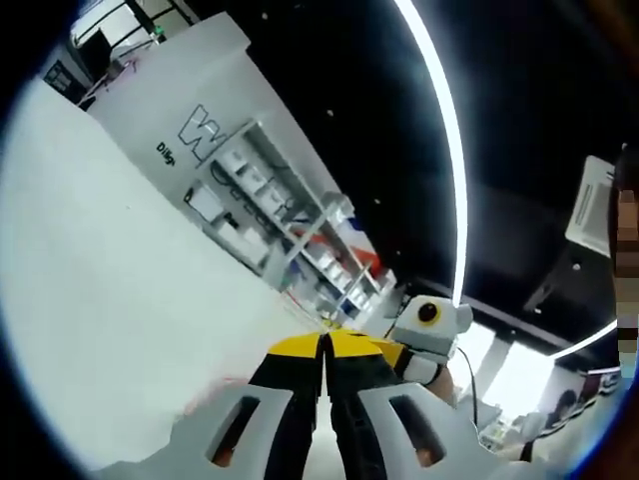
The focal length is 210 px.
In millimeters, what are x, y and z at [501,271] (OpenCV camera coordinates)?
(3002, 508, 2643)

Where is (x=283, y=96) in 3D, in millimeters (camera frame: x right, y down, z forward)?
(-700, -2446, 2945)

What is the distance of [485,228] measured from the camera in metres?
2.389

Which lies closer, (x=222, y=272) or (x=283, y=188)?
(x=222, y=272)

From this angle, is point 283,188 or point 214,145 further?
point 283,188

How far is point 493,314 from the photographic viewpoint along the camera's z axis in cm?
316.5

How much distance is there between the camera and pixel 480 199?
7.069 ft

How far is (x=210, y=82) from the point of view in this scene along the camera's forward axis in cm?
206.3

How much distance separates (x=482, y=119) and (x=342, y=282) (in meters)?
3.206

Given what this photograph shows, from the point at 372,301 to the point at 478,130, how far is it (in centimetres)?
398.6

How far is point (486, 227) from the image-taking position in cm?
236.9

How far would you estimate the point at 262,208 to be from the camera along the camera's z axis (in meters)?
2.649

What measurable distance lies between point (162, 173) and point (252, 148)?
4.564 feet

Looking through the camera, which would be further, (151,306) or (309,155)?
(309,155)

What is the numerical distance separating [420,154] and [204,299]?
2.903 metres

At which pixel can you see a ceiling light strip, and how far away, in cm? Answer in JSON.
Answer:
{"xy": [450, 130], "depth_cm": 138.7}

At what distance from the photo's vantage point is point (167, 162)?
6.960ft

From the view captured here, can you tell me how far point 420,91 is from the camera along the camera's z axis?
1.745 meters
